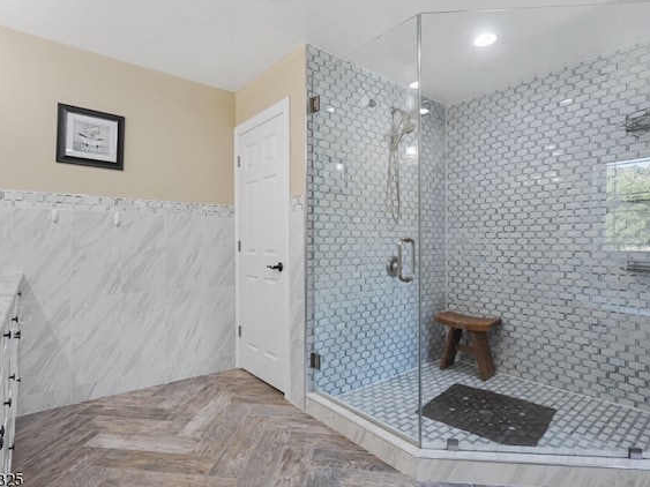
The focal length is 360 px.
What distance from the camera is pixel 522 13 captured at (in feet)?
6.85

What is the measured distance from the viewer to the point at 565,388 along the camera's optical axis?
254 centimetres

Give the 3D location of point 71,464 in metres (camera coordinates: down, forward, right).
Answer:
(1.12, 1.86, -1.29)

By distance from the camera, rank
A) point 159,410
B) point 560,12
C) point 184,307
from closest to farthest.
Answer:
1. point 560,12
2. point 159,410
3. point 184,307

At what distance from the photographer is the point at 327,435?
2157 mm

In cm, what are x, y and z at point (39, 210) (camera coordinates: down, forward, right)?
(-22, 241, -186)

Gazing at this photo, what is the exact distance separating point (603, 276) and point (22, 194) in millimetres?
3830

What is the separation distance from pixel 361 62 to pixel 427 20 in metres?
0.55

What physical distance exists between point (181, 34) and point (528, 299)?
10.1ft

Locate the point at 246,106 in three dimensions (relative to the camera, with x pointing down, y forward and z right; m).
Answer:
(-1.18, 3.13, -0.67)

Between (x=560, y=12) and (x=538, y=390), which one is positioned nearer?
(x=560, y=12)

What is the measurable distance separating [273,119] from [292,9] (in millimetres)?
807

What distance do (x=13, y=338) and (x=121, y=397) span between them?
3.83 ft

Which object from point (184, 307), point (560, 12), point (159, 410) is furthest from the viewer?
point (184, 307)

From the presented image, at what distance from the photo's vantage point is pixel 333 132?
2.59 metres

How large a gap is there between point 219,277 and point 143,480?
1642 mm

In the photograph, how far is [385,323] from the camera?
2.71m

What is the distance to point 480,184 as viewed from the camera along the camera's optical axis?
9.58 feet

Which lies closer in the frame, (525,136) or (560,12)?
(560,12)

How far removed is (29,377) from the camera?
7.78 feet

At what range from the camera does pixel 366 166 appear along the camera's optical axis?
2651mm

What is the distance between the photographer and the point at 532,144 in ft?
8.87

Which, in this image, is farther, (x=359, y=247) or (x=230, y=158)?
(x=230, y=158)
